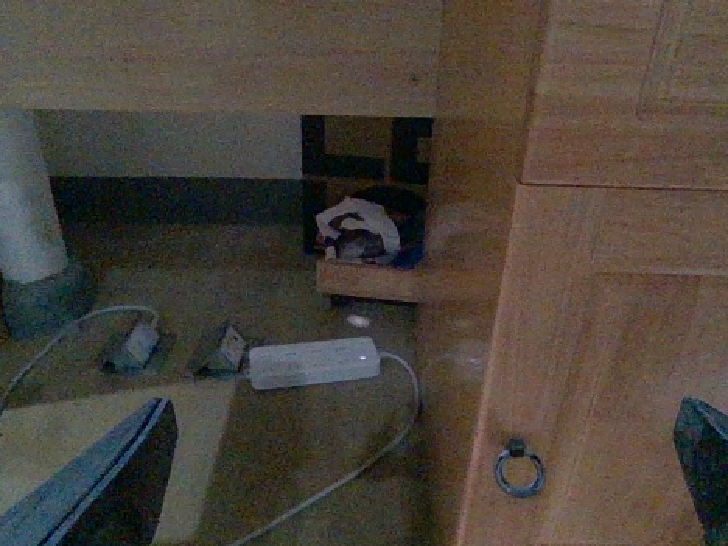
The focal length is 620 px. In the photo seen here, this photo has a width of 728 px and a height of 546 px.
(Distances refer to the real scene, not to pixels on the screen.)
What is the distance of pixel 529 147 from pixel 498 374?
0.600ft

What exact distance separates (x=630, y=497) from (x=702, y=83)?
1.200ft

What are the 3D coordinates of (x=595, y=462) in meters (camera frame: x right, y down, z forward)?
(0.199, 0.163, 0.531)

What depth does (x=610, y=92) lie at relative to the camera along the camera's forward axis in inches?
14.56

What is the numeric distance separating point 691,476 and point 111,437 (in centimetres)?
8.8

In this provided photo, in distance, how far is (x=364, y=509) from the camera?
2.576ft

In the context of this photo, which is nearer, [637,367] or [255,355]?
[637,367]

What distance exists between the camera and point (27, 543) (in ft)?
0.220

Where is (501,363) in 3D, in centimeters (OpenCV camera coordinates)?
(10.6, 6.9, 47.6)

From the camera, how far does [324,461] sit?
83.8 cm

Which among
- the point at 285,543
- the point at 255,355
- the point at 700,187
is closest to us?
the point at 700,187

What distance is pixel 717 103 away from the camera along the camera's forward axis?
37.3cm

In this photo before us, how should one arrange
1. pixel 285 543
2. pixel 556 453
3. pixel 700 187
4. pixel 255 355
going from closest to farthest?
1. pixel 700 187
2. pixel 556 453
3. pixel 285 543
4. pixel 255 355

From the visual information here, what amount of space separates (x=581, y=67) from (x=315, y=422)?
0.654 m

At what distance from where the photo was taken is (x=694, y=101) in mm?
373

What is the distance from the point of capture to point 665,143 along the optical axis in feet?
1.268

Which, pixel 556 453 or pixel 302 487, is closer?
pixel 556 453

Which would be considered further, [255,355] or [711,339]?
[255,355]

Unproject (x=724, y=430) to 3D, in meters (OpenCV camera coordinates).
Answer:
(0.052, 0.023, 0.089)

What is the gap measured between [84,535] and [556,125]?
36.4 cm

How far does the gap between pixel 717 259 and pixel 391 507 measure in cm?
51.8

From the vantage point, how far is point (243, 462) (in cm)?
83.7

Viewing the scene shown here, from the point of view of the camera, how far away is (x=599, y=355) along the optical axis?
1.544 ft
